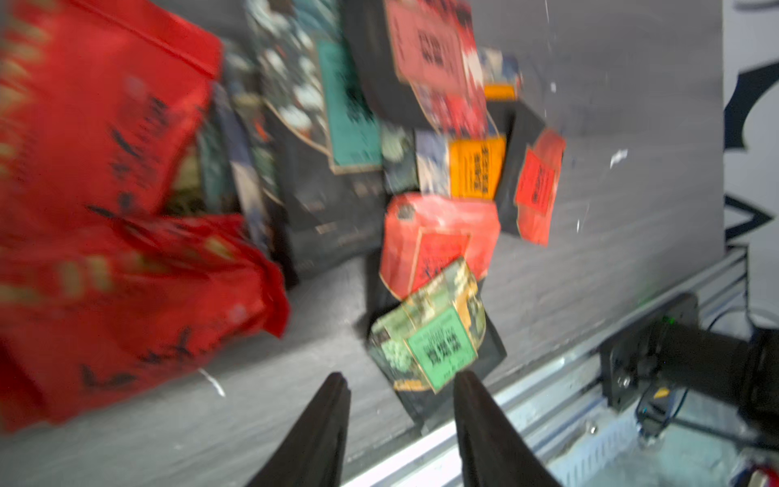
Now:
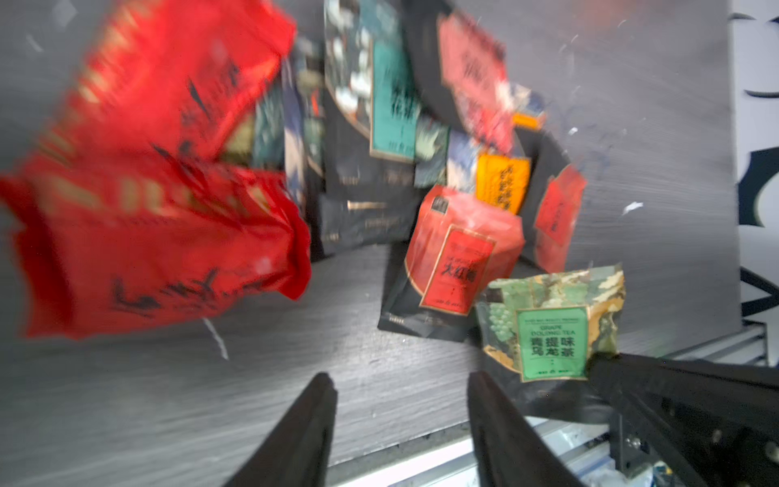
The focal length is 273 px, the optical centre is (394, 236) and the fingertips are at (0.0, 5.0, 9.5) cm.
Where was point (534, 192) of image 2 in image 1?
[511, 168]
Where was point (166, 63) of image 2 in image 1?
[76, 112]
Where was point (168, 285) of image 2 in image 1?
[140, 357]
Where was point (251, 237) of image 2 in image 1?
[219, 284]
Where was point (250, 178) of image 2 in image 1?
[204, 227]
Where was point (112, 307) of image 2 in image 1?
[86, 390]
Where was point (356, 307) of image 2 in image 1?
[345, 317]
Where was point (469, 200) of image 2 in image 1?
[438, 200]
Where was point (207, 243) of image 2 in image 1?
[172, 305]
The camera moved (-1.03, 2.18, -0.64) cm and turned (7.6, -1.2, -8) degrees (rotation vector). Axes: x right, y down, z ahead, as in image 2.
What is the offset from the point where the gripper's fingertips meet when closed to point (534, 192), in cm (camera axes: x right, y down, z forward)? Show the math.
Match in image 1: (511, 168)
Lens distortion: small
Without the rotation = (511, 168) rotated by (-7.6, 1.2, 8) degrees = (521, 222)
Shift in y = 222 - 192 = 30 px
Pixels from centre = 222 - 236 = -14 px
Depth = (focal length · move down - pixels from centre · move ahead) / shift = (273 · 2.18 - (-14) · (-0.64)) / 30 = (595.14 - 8.96) / 30 = 586.18 / 30 = 19.5 cm
Right of the camera ≈ 10.0 cm
Down from the camera ≈ -2.9 cm
From the fingertips = (right, down, depth) - fingertips = (10.0, -2.9, 19.5) - (0.0, 5.0, 9.5) = (10.0, -7.9, 10.0) cm
Would the fingertips close on that exact spot? no
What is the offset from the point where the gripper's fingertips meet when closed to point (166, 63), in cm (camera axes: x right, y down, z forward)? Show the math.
Match in image 1: (76, 112)
Lens distortion: small, but non-square pixels can throw off triangulation
Estimated depth ≈ 10.3 cm
Right of the camera ≈ -8.7 cm
Down from the camera ≈ -6.1 cm
From the fingertips = (right, down, depth) - fingertips = (-8.7, -6.1, 10.3) - (0.0, 5.0, 9.5) = (-8.7, -11.1, 0.8) cm
Would the fingertips close on that exact spot? no
